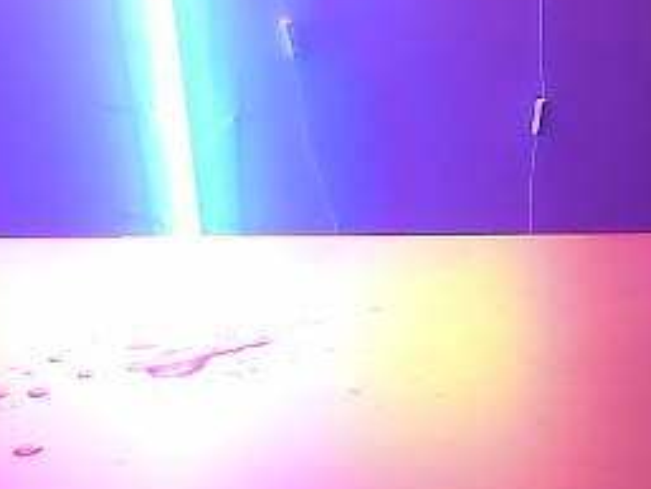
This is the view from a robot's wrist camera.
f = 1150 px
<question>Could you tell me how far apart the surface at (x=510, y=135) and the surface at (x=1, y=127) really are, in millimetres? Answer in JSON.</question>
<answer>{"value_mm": 861}</answer>
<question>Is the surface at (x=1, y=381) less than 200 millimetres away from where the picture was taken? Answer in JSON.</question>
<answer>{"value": false}</answer>
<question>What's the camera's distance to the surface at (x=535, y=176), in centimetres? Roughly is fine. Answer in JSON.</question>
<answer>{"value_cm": 189}</answer>
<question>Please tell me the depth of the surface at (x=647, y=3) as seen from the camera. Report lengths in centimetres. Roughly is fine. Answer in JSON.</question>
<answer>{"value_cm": 177}</answer>
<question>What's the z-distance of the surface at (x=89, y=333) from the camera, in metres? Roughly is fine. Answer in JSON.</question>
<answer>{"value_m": 0.64}</answer>
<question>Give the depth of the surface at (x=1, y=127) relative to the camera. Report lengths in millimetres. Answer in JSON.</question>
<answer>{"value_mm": 2045}</answer>
